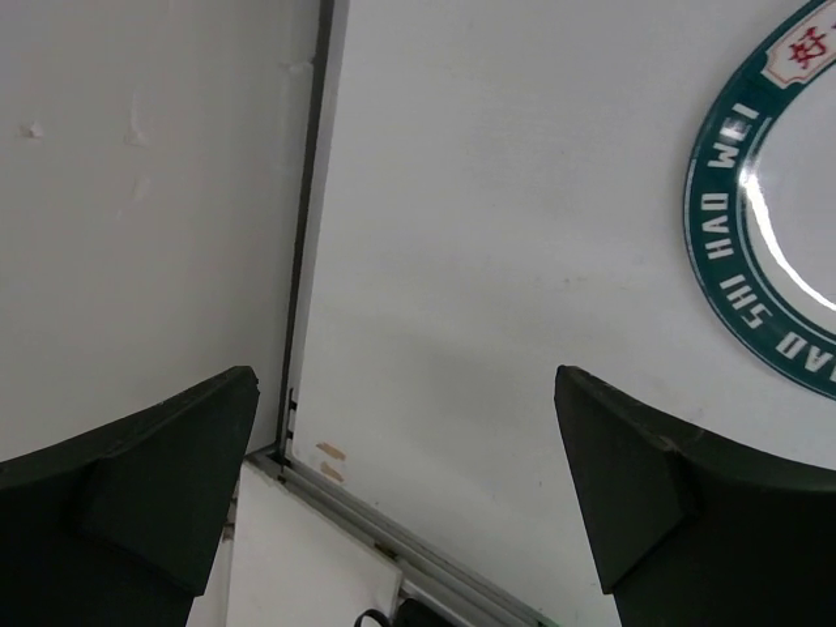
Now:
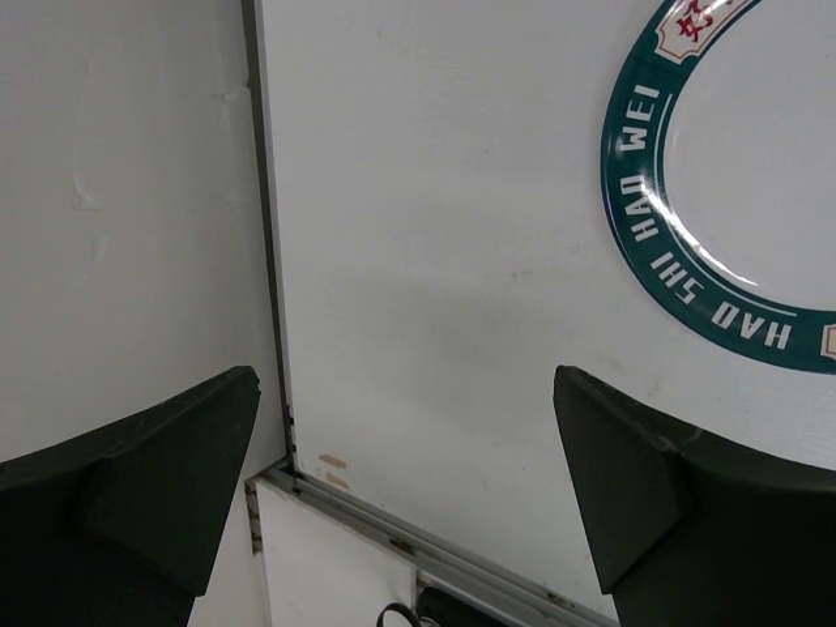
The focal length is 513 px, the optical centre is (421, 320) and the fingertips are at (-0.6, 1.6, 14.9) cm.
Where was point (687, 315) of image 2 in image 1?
[752, 340]
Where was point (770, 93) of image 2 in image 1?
out of view
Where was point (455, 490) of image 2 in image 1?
[458, 498]
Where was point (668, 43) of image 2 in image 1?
[776, 66]
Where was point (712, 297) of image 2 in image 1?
[779, 325]
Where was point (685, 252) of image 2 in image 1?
[756, 277]
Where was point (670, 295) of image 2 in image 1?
[737, 318]
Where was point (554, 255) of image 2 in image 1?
[616, 264]
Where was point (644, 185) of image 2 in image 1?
[726, 204]
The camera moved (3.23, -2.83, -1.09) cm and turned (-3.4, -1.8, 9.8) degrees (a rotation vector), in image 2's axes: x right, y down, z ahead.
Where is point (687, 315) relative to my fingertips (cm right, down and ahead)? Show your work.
In image 1: (752, 340)
Lens distortion: small
Without the rotation = (752, 340) rotated by (3.4, 1.8, -9.8) degrees = (772, 250)
Disparity in x = 772 - 687 = 85 px
Pixels from centre = 772 - 421 = 351 px
Depth = (focal length × move right - pixels from centre × move ahead) / disparity = (513 × 3.23 - 351 × (-1.09)) / 85 = (1656.99 - (-382.59)) / 85 = 2039.58 / 85 = 24.0 cm
Right of the camera ≈ 12.6 cm
Down from the camera ≈ -0.3 cm
Offset = (right, down, depth) - fingertips = (12.6, -0.3, 24.0) - (-0.6, 1.6, 14.9) = (13.2, -1.9, 9.1) cm
Between the fingers? no
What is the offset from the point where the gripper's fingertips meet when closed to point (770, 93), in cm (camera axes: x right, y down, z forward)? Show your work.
In image 1: out of view, so can't triangulate
Estimated depth ≈ 20.5 cm
Right of the camera ≈ 14.1 cm
Down from the camera ≈ -9.2 cm
Offset = (right, down, depth) - fingertips = (14.1, -9.2, 20.5) - (-0.6, 1.6, 14.9) = (14.7, -10.8, 5.6) cm
Between the fingers? no
